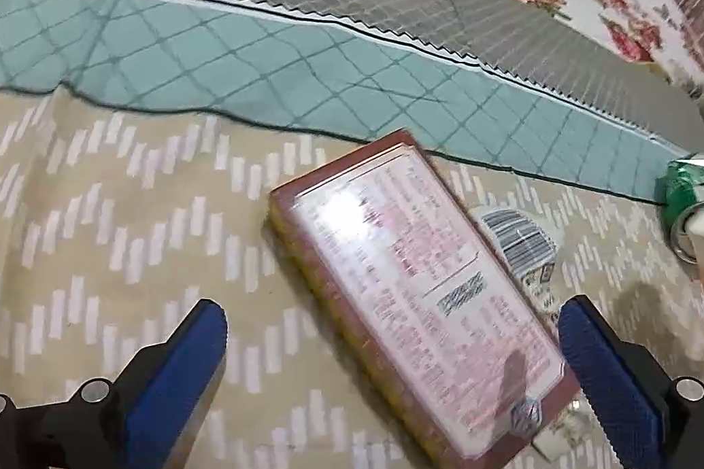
Measure the width of the flat red-edged box from the image. (in millimetres) Digits only.
60

Of the two, the flat red-edged box and the barcode wrapper, which one is farther back?
barcode wrapper

What's the length of the vector from the flat red-edged box at column 420, row 319 to the barcode wrapper at column 518, row 244 in millimetres? Digits only.
75

